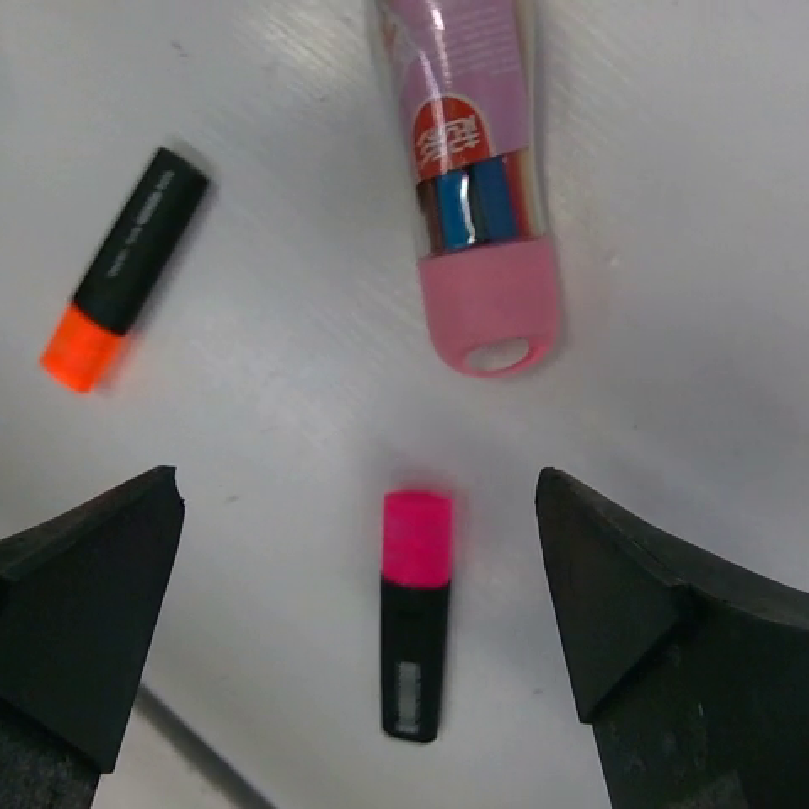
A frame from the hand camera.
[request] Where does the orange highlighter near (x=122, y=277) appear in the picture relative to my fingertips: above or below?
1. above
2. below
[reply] 1.
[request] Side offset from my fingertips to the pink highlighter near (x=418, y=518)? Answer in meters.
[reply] 0.019 m to the right
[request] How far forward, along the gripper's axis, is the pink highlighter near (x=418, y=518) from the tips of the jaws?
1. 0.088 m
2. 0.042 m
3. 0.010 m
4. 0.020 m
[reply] 2.
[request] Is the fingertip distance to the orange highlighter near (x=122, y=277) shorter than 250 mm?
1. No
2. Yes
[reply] 2.
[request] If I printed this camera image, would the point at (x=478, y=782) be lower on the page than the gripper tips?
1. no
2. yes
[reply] 2.
